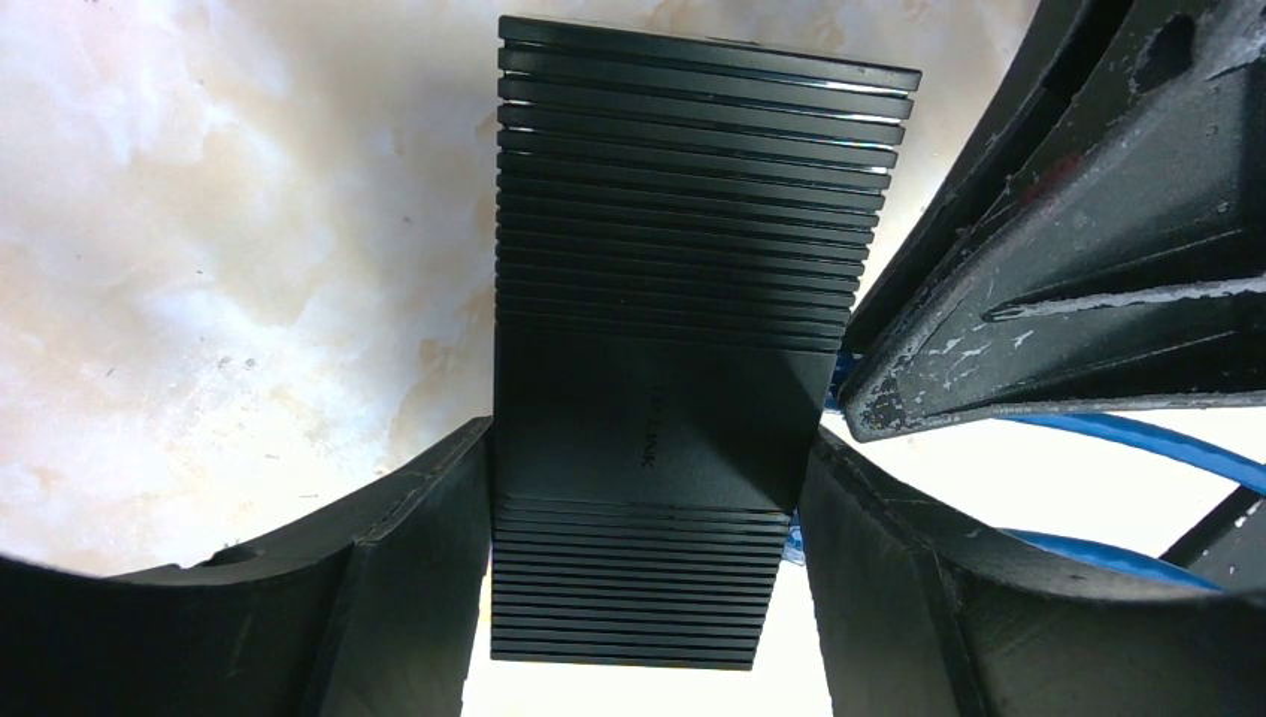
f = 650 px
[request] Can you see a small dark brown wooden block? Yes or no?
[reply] no
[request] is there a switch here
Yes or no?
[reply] yes
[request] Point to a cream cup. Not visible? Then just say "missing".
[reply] missing
